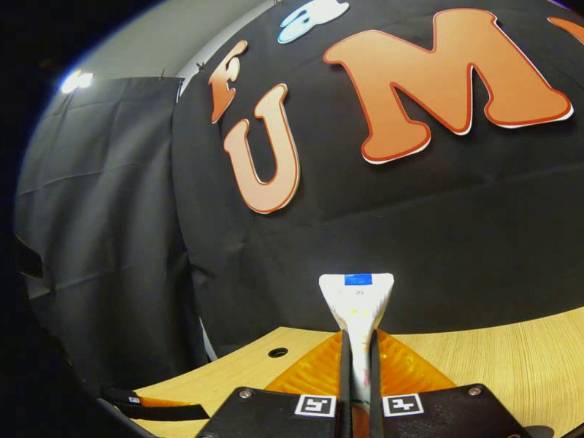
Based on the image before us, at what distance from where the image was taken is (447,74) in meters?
0.231

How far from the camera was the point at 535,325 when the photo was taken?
0.182 meters

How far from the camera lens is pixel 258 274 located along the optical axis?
666 millimetres

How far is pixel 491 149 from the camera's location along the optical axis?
0.223 meters

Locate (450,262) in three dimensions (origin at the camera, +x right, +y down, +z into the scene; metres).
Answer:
(0.248, 0.078, 0.301)

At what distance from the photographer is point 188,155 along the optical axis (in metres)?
0.791

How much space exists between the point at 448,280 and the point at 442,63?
0.416 m

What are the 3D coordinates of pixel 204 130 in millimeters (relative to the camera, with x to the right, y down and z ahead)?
(-345, -362, 763)

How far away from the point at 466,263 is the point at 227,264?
65.4 cm

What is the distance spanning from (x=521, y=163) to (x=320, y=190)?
36.2cm

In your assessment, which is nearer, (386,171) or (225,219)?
(386,171)

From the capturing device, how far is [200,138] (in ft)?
2.529

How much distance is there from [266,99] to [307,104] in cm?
15.2

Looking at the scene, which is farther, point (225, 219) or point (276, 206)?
point (225, 219)

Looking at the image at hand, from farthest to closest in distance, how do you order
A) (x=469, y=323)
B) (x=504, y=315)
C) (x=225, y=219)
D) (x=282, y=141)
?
(x=225, y=219) > (x=282, y=141) > (x=469, y=323) > (x=504, y=315)

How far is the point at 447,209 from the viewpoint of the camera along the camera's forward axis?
0.291 meters

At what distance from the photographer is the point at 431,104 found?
265 millimetres

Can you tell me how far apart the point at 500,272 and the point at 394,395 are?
1.090 feet

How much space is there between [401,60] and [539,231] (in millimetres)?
386

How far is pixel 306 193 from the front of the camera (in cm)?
47.7

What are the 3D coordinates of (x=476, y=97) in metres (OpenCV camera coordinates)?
(0.245, -0.213, 0.214)

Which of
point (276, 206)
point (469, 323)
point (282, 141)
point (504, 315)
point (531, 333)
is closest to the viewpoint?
point (531, 333)

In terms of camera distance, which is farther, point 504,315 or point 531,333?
point 504,315
